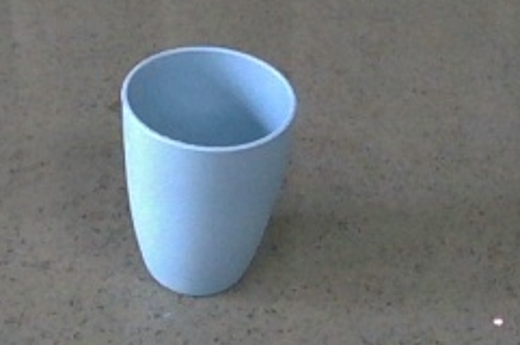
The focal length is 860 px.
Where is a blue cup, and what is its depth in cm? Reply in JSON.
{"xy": [208, 164], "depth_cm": 35.6}
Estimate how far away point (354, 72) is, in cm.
58.4
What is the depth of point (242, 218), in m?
0.381
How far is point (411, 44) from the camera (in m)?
0.617
